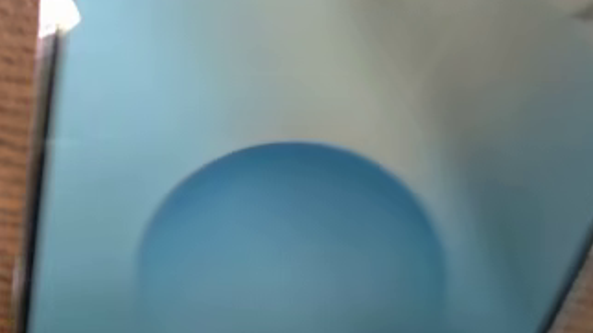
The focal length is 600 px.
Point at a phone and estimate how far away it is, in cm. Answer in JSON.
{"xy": [365, 85], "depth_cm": 6.9}
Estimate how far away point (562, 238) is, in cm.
7.7
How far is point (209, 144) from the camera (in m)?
0.07
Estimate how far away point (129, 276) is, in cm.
7.8
